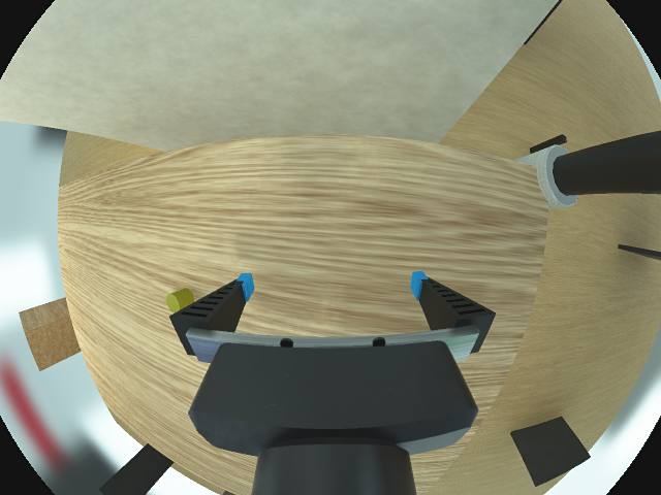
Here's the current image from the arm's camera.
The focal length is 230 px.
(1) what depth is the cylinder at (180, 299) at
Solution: 30.0 centimeters
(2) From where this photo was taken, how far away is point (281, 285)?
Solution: 29.8 centimeters
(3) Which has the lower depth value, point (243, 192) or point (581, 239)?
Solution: point (243, 192)
